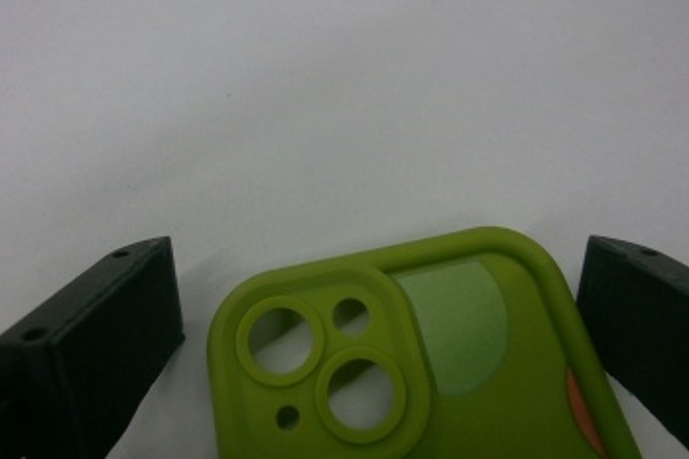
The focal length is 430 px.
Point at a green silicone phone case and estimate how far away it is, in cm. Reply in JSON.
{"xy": [436, 316], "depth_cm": 9.1}
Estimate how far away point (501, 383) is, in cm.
8.6
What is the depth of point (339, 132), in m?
0.12
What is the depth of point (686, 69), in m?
0.13
